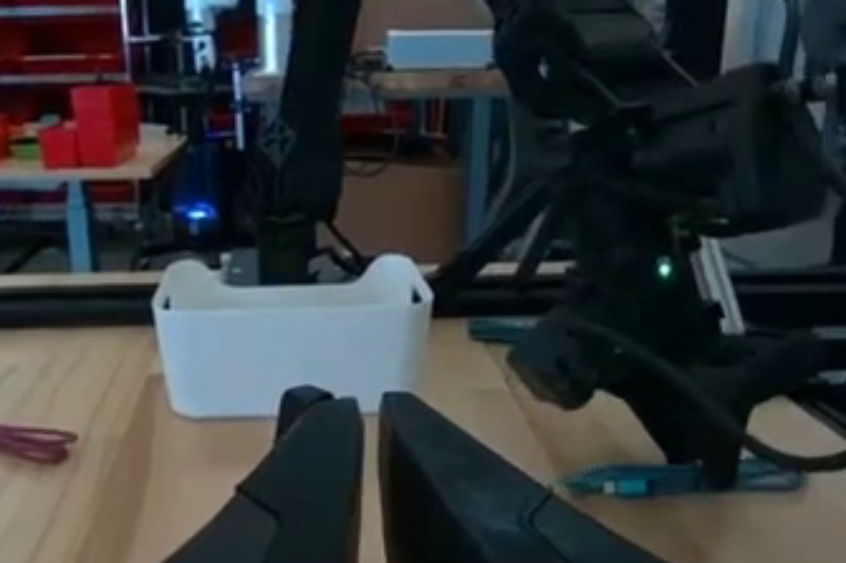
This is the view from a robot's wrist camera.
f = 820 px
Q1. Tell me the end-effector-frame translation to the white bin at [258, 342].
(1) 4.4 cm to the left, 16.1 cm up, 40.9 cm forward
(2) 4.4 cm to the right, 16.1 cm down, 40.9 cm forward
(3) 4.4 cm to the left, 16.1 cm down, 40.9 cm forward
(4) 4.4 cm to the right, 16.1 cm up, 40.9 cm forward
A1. 3

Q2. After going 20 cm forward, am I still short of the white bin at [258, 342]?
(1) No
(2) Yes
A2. 2

